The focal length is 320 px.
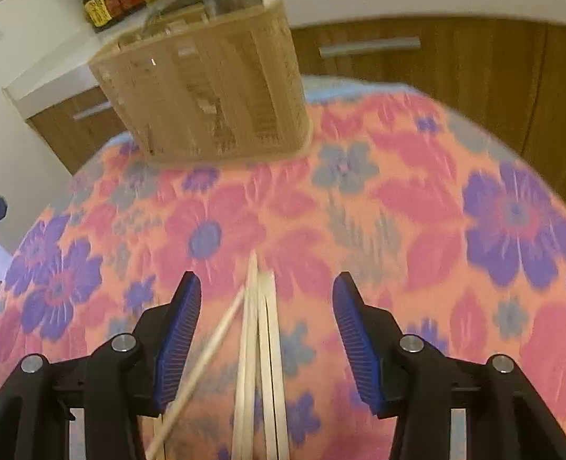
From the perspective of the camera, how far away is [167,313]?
3.66 inches

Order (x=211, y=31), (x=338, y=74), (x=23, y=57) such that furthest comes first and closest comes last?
(x=23, y=57)
(x=338, y=74)
(x=211, y=31)

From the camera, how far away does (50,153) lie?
1.990 feet

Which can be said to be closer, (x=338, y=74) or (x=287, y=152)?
(x=287, y=152)

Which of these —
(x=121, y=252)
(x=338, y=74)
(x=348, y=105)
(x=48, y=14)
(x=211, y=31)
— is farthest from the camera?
(x=48, y=14)

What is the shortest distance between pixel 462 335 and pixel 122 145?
1.454ft

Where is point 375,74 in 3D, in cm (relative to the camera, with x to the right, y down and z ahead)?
(14.0, -22.8, 42.7)

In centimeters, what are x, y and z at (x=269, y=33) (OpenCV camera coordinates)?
(-0.8, -14.1, 20.2)

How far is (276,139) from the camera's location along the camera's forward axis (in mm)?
286

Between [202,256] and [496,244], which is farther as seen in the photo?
[202,256]

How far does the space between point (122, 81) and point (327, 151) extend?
20.5 centimetres

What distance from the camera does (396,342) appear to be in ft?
0.264

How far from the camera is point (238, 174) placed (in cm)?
30.5

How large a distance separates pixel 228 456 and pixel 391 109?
0.339 m

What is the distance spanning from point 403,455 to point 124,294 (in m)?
0.259

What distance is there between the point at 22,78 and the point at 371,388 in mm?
812

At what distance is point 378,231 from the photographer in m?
0.235

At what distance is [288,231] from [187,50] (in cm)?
16.4

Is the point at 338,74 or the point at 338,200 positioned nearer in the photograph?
the point at 338,200

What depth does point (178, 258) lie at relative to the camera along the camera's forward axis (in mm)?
262

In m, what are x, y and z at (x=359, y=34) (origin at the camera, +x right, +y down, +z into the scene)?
(0.109, -0.265, 0.376)

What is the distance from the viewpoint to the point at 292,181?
0.931 ft

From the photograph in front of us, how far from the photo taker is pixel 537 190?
0.213 meters
